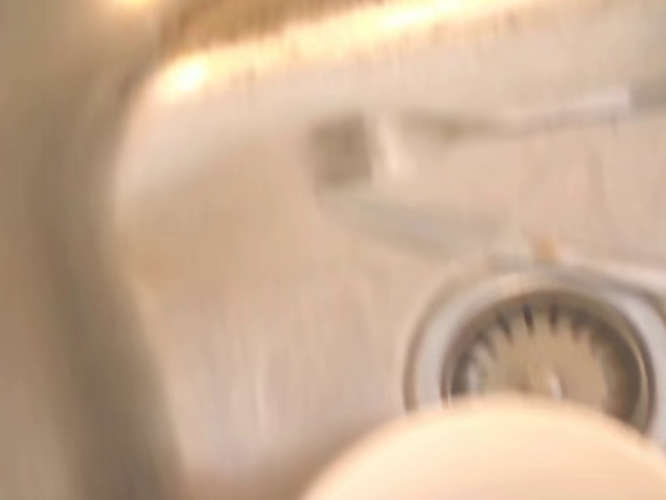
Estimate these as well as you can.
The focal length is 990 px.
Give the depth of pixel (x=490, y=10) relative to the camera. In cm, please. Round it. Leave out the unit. 45
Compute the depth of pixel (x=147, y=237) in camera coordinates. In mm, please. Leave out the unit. 424
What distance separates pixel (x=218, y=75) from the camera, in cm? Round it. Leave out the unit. 43
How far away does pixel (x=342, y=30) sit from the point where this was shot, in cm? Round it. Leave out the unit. 44
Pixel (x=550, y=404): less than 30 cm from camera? Nope.
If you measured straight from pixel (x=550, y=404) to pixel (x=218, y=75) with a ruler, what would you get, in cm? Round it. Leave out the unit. 20
